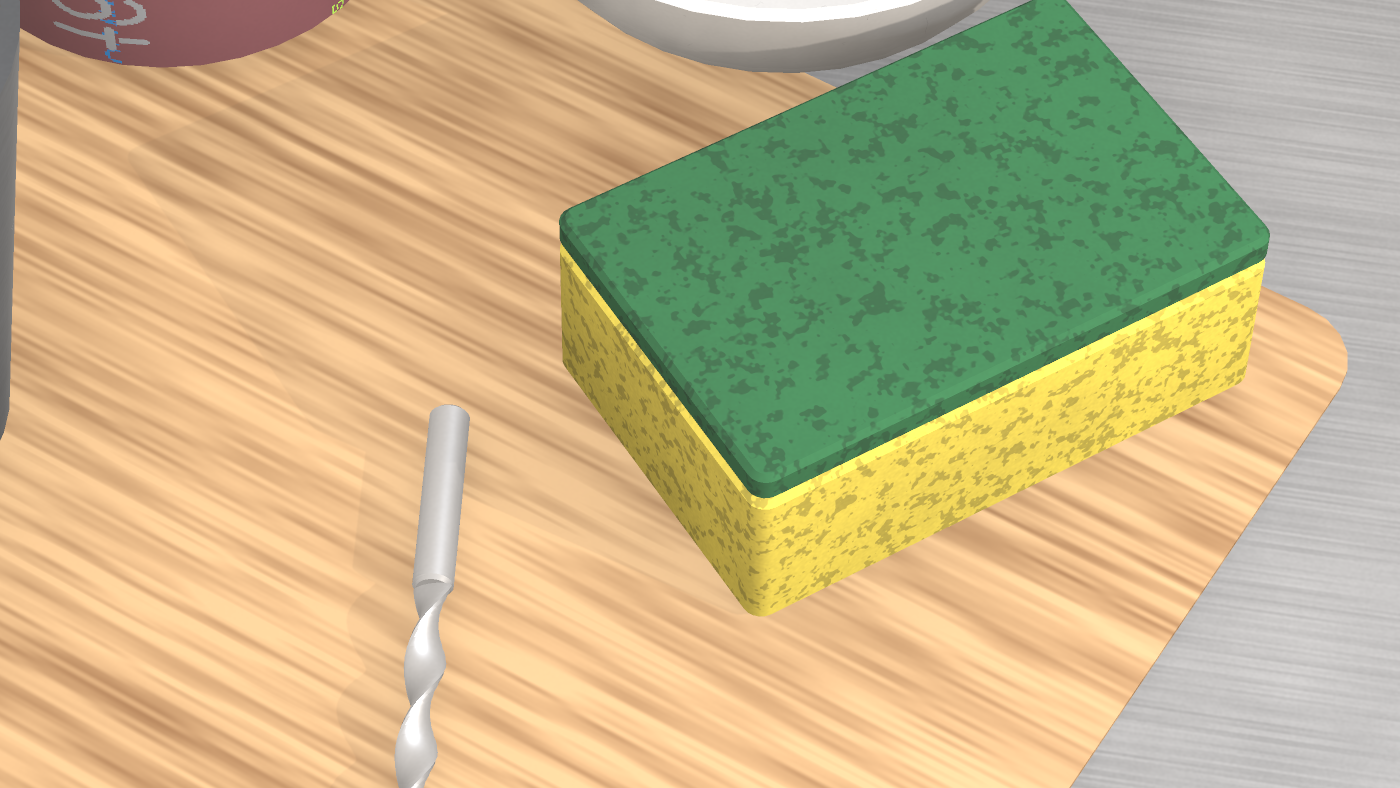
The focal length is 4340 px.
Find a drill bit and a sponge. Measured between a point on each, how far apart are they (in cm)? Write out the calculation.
Drill bit: pixel (432, 587), depth ≈ 70.1 cm
Sponge: pixel (907, 300), depth ≈ 69.4 cm
Gap in the image plane ≈ 8.9 cm
Depth gap = 70.1 - 69.4 = 0.7 cm
Distance = √(gap in the image plane² + depth gap²) = √(8.9² + 0.7²) = 8.9 cm
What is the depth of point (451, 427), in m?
0.72
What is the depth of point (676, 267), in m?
0.70
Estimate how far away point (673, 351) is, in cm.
68.7
